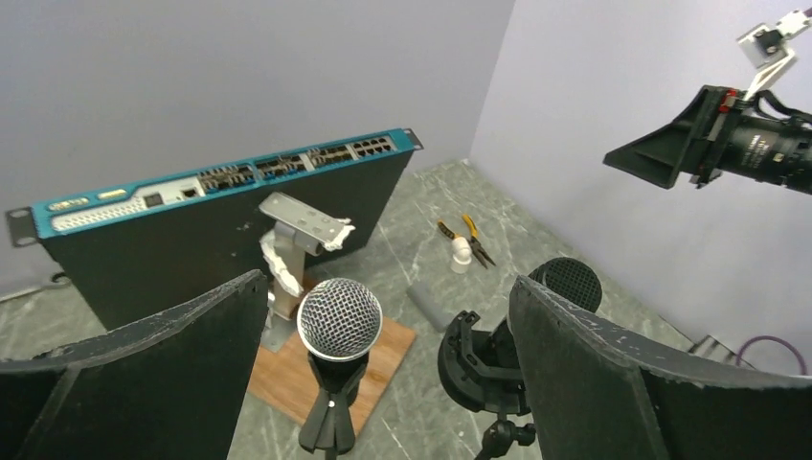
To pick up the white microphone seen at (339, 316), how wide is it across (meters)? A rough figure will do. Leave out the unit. 0.05
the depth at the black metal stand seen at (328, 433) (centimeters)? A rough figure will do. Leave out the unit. 28
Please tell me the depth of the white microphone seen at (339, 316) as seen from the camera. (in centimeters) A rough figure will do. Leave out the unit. 25
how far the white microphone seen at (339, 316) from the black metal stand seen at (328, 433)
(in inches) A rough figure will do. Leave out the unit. 4
